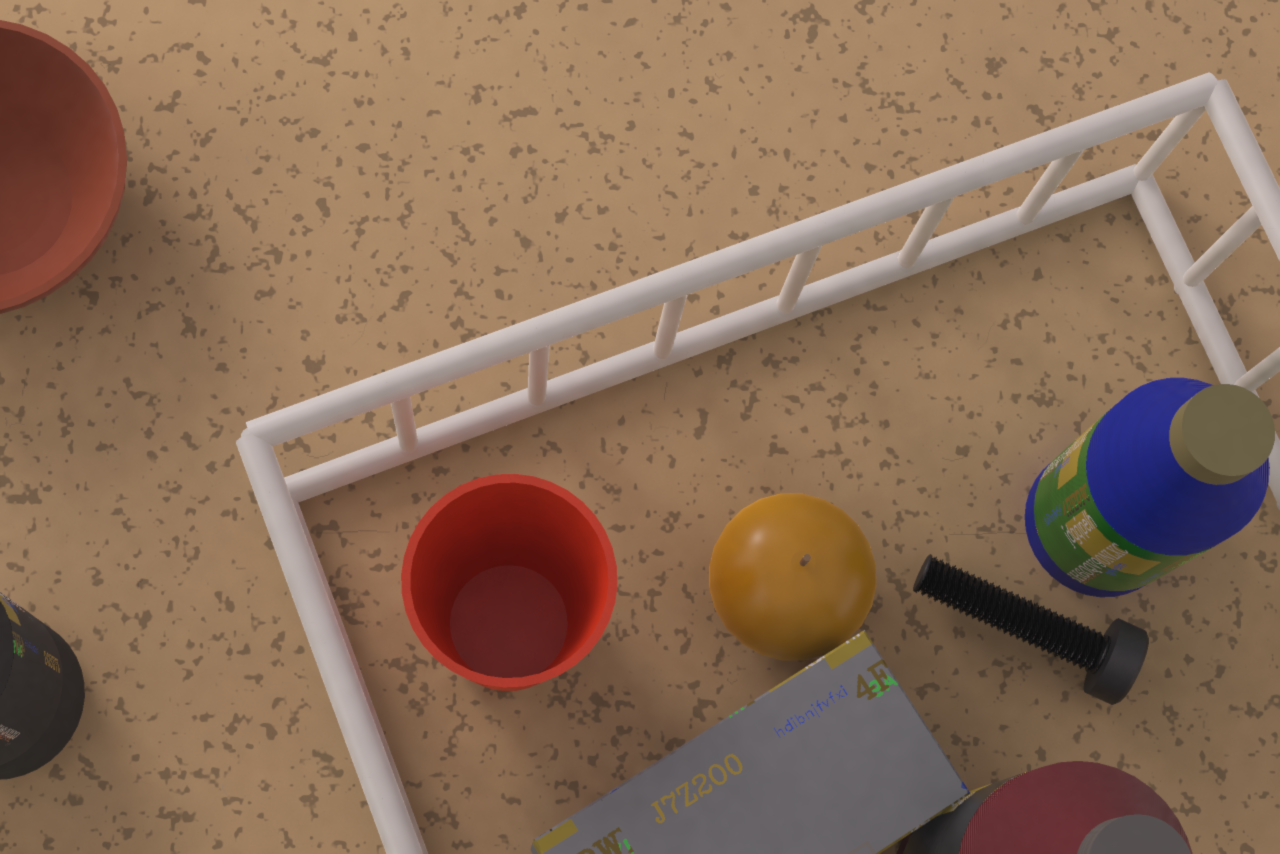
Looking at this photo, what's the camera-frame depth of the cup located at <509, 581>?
0.780 metres

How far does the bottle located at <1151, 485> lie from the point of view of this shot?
0.686 metres

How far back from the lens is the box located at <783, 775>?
0.700 metres

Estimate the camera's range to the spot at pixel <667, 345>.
0.779 metres

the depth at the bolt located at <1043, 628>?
0.771 metres

